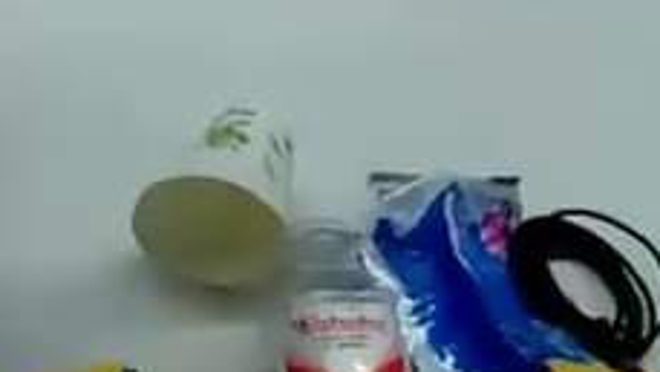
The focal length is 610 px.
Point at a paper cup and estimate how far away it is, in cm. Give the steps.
Pixel: (208, 220)
Edges: (146, 190), (290, 199)
Apparent size = sqrt((290 - 146)^2 + (199 - 190)^2) = 144 px
Real size: about 6.4 cm
Depth = focal length * real size / apparent size = 610 * 6.4 / 144 = 27.1 cm
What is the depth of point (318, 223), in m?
0.314
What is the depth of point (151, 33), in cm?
43.6
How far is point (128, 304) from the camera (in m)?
0.262
